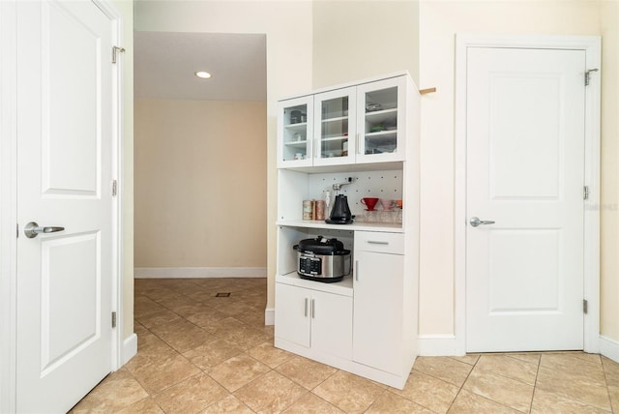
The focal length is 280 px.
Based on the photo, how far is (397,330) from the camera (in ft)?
5.25

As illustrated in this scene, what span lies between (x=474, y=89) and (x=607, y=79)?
36.2 inches

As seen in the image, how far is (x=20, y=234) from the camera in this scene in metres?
1.18

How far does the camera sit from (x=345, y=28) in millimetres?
2285

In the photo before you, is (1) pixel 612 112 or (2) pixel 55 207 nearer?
(2) pixel 55 207

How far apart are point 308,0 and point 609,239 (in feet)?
9.71

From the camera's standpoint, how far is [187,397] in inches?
59.2

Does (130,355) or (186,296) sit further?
(186,296)

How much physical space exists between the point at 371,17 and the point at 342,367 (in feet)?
8.36

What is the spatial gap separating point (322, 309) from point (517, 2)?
2557mm

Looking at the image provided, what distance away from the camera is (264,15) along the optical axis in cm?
242

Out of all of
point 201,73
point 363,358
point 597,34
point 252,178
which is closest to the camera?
point 363,358

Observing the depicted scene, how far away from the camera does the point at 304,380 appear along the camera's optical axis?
166 cm

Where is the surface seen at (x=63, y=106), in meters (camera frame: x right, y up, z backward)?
(-1.22, 0.49, -1.37)

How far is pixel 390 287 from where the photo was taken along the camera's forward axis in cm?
163

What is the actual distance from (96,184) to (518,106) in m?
2.82

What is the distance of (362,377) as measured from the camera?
1.69 m

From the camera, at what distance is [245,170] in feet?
13.2

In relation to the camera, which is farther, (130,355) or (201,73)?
(201,73)

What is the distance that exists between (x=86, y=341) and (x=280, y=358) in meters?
1.14

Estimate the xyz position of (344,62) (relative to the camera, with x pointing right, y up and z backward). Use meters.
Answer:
(0.29, 1.19, -2.29)

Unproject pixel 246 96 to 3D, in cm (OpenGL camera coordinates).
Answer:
(-87, 152, -380)

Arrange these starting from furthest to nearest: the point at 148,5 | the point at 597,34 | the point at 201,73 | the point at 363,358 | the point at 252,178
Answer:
the point at 252,178 > the point at 201,73 > the point at 148,5 > the point at 597,34 > the point at 363,358
